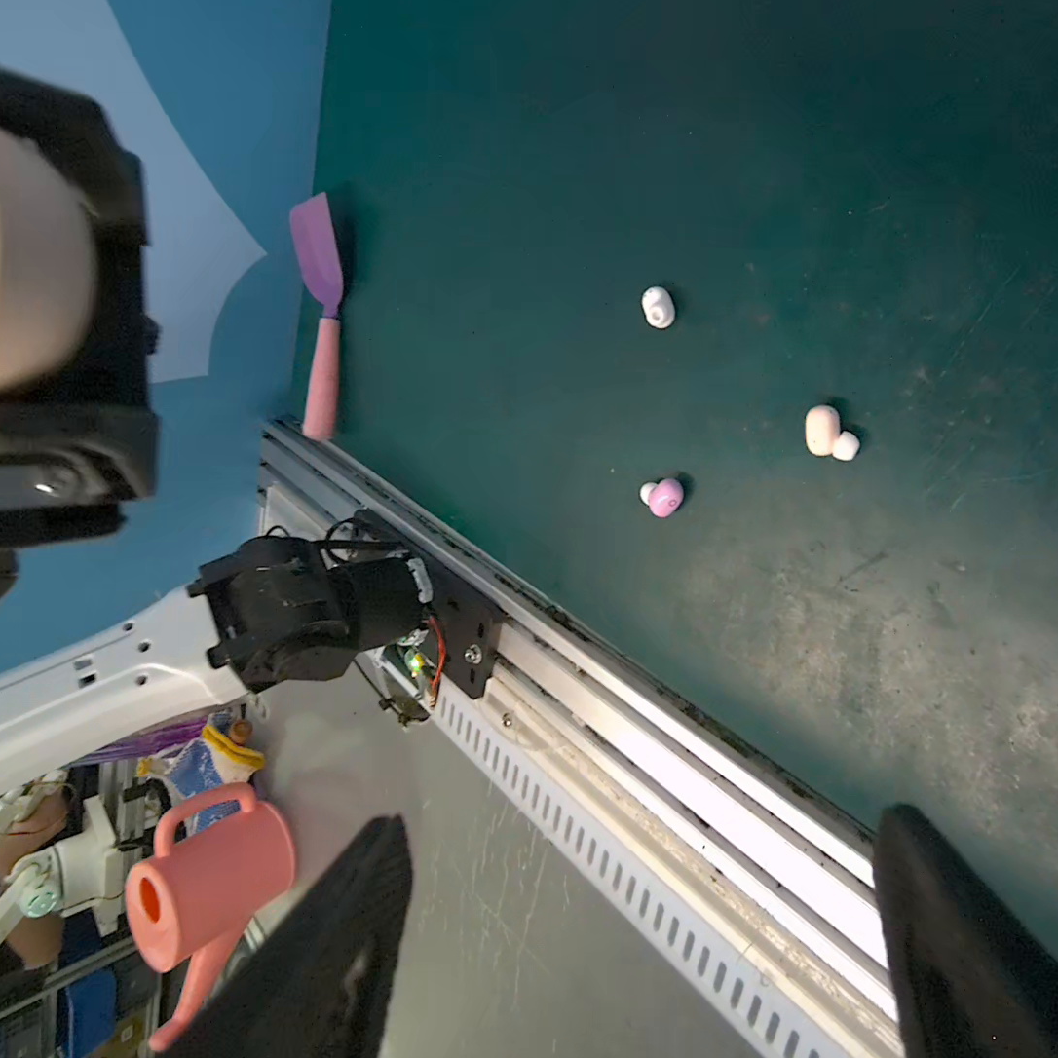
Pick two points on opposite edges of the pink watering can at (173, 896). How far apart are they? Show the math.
Physical size: about 12.4 cm
Opposite edges: (132, 867), (236, 943)
Size in the image = sqrt((236 - 132)^2 + (943 - 867)^2) = 129 px
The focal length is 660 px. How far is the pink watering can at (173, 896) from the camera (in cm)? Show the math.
Distance from the camera = focal length * physical size / size in the image = 660 * 12.4 / 129 = 63.4 cm
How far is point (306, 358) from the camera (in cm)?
66.9
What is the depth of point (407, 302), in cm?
53.0
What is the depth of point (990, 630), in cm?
26.9
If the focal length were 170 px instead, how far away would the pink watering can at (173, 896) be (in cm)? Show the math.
Distance from the camera = focal length * physical size / size in the image = 170 * 12.4 / 129 = 16.3 cm
